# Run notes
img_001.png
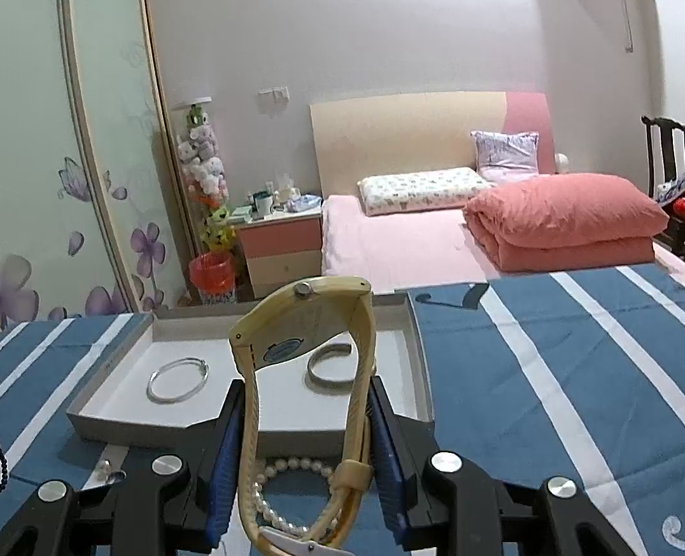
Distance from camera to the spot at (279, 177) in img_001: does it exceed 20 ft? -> no
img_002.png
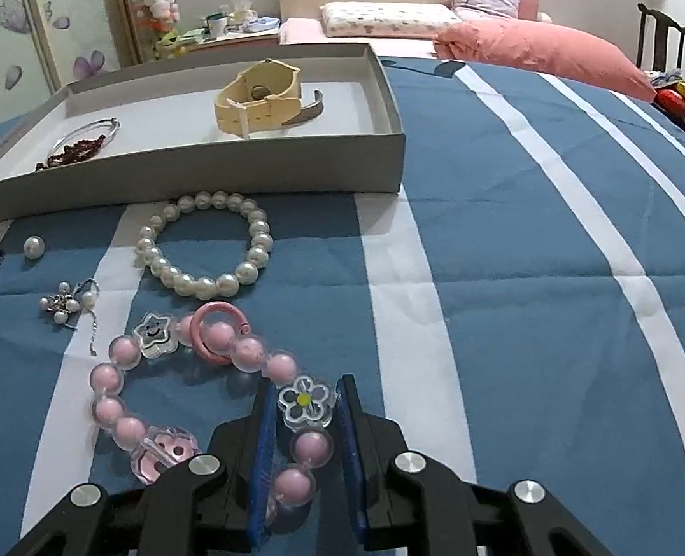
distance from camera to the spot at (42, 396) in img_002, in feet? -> 0.4
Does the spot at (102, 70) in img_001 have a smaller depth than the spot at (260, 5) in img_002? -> yes
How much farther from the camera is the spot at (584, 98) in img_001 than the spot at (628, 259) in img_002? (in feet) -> 6.2
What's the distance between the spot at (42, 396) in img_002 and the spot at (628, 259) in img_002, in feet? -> 1.0
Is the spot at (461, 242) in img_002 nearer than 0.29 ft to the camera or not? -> no
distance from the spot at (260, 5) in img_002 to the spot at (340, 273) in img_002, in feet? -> 7.2
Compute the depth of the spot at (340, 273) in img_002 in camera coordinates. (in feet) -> 0.5
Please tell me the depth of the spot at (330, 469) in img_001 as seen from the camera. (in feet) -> 0.8
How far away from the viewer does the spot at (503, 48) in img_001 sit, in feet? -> 6.5
